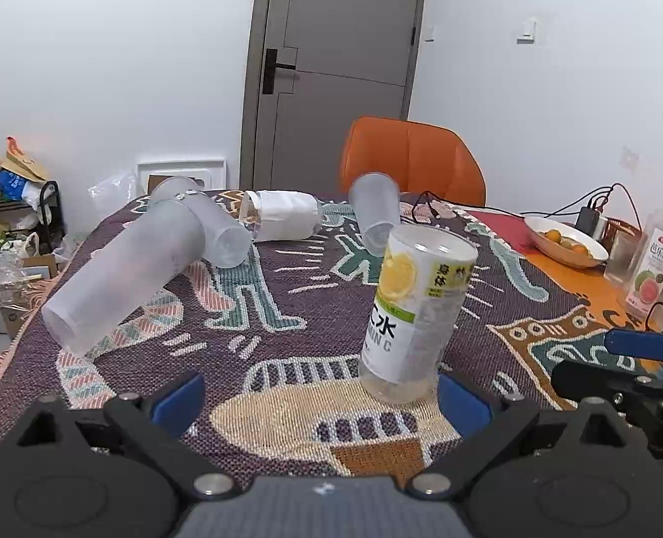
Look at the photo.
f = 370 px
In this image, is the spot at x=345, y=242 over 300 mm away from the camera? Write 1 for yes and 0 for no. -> 1
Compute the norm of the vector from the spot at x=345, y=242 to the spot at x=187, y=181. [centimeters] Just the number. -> 23.5
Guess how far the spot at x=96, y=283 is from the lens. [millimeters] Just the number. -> 275
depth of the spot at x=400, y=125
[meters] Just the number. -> 1.032
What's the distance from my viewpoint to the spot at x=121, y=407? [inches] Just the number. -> 3.2
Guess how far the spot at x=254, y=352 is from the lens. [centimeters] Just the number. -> 30.7
